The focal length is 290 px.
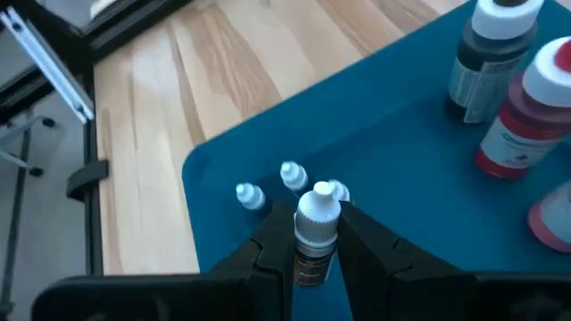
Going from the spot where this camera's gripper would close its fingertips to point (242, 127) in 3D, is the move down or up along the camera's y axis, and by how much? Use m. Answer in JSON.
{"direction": "up", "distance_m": 0.044}

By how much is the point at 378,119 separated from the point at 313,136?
57mm

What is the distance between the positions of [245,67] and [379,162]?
0.189 m

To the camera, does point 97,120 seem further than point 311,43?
Yes

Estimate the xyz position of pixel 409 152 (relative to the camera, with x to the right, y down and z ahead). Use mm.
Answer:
(95, -7, 225)

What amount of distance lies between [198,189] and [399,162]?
15.4cm

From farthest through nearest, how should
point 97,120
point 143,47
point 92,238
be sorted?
point 143,47
point 97,120
point 92,238

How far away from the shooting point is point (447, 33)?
196mm

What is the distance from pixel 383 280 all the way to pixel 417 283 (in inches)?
0.52

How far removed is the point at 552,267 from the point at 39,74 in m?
0.663

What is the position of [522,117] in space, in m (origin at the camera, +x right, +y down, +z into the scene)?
(0.114, -0.022, 0.139)

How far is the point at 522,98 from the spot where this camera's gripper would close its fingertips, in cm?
11.5

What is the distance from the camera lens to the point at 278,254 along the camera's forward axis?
0.219 ft

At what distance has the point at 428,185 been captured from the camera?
211 millimetres

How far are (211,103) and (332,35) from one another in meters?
0.149

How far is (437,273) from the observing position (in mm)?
57

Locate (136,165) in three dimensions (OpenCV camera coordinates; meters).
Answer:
(-0.169, 0.003, 0.323)

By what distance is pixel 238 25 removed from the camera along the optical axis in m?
0.363

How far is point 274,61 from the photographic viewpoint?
1.035ft

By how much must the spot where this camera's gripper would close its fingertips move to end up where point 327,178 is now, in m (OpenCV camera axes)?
(0.023, -0.005, 0.130)

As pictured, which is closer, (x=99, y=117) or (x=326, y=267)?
(x=326, y=267)

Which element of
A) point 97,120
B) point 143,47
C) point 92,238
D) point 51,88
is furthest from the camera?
point 51,88

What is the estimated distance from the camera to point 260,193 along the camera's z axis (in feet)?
0.710

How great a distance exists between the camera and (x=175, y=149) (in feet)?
1.025

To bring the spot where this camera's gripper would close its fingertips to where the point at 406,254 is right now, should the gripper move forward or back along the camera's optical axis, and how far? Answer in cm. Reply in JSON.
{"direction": "back", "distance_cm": 4.4}

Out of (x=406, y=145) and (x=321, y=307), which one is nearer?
(x=321, y=307)

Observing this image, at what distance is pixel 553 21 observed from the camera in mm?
167
